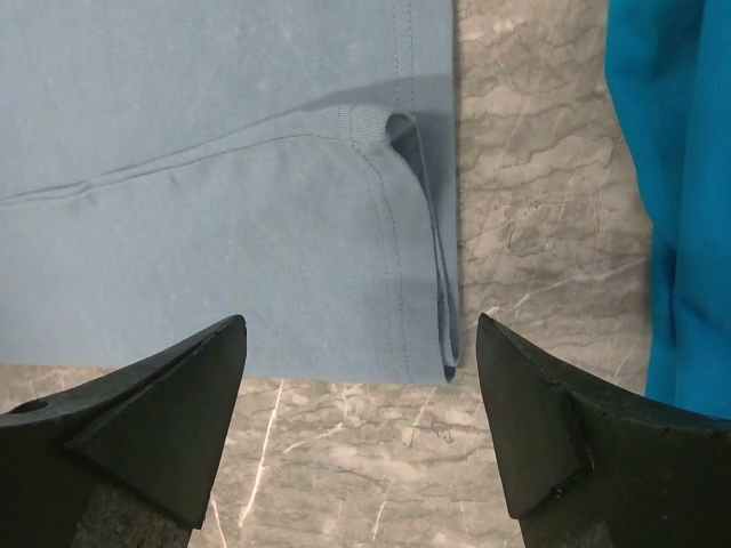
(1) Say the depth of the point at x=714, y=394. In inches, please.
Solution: 6.3 inches.
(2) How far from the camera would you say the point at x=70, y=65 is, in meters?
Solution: 0.233 meters.
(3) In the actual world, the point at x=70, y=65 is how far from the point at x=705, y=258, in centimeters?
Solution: 30.1 centimeters.
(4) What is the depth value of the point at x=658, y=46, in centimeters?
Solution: 13.6 centimeters.
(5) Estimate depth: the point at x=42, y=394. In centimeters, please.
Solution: 31.8 centimeters.
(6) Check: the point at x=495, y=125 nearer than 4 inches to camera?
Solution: No.
